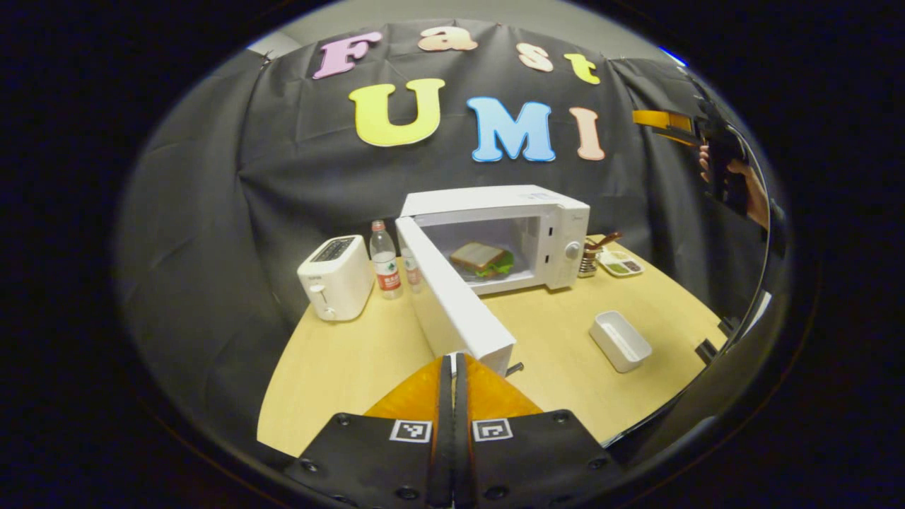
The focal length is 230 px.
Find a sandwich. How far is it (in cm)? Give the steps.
Location: (482, 259)
Edges: (453, 252), (510, 268)
Size in the image = √((510 - 453)² + (268 - 252)²) = 59 px
True size ≈ 16.9 cm
Distance = focal length × true size / size in the image = 230 × 16.9 / 59 = 65.9 cm
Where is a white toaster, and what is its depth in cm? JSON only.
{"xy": [334, 273], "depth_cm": 44.8}
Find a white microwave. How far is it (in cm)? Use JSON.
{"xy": [466, 214], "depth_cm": 46.2}
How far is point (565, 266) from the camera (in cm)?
54.4
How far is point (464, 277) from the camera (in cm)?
60.5
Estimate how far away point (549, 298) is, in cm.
56.3
